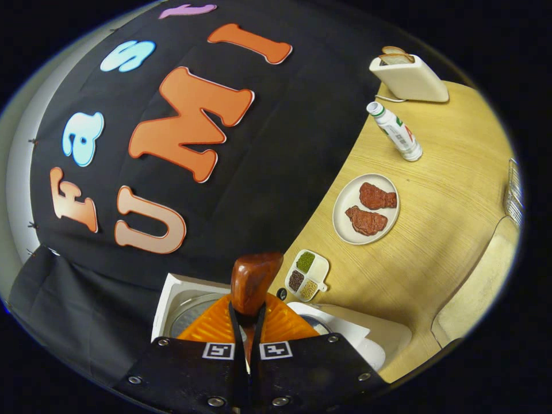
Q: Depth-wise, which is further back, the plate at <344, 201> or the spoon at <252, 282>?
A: plate
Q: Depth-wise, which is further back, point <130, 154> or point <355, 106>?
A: point <355, 106>
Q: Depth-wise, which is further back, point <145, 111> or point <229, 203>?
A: point <229, 203>
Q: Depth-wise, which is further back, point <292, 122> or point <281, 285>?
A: point <281, 285>
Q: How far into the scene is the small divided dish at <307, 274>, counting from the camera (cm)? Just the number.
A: 54.5
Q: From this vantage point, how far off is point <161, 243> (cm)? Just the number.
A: 62.4
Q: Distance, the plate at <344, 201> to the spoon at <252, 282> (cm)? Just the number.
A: 49.5
